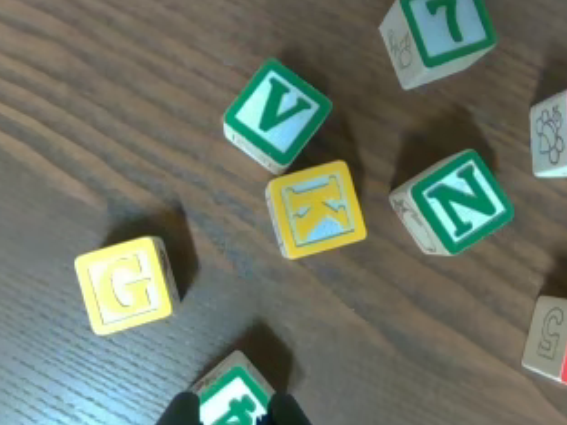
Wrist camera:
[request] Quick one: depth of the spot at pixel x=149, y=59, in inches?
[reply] In this image, the depth of the spot at pixel x=149, y=59 is roughly 9.7 inches.
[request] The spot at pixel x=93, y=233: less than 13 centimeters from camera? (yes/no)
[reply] no
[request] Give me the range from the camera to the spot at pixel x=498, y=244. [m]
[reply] The distance between the lens and the spot at pixel x=498, y=244 is 0.252 meters.
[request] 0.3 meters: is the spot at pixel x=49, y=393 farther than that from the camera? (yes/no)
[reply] no
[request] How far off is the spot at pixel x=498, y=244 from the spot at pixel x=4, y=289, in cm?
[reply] Measured in 3D, the distance from the spot at pixel x=4, y=289 to the spot at pixel x=498, y=244 is 20.6 centimeters.
